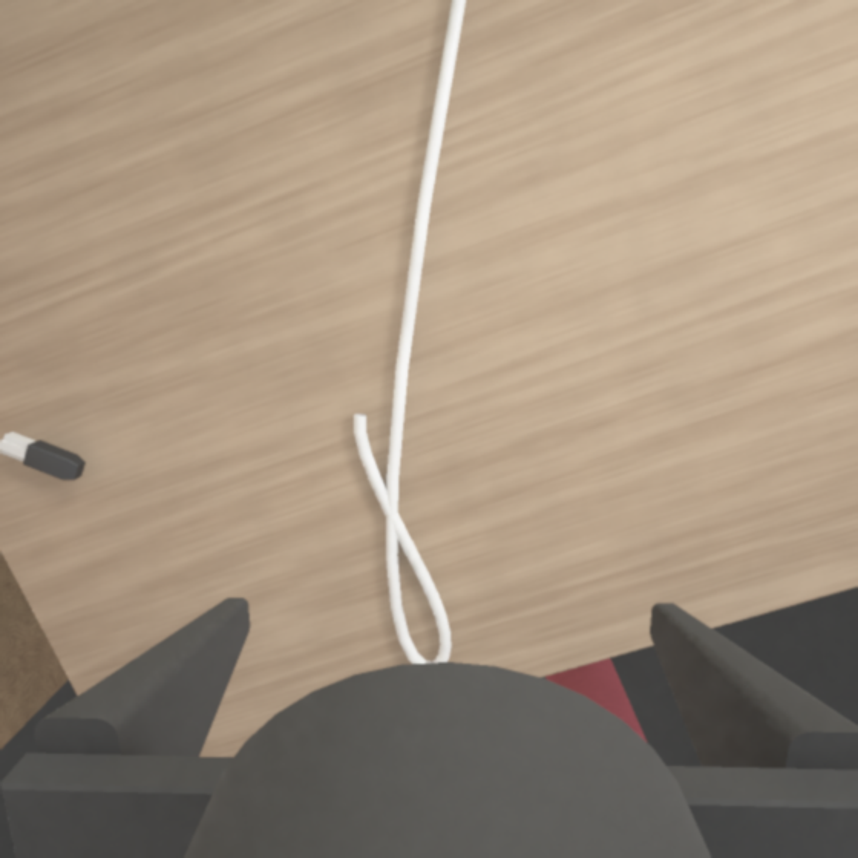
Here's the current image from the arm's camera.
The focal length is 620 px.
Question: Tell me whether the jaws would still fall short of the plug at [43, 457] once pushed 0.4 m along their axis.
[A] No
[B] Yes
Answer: A

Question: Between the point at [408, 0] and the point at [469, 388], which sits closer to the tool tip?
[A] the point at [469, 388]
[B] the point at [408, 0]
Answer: A

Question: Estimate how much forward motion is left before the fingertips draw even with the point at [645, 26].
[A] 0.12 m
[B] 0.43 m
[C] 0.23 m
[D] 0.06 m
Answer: C

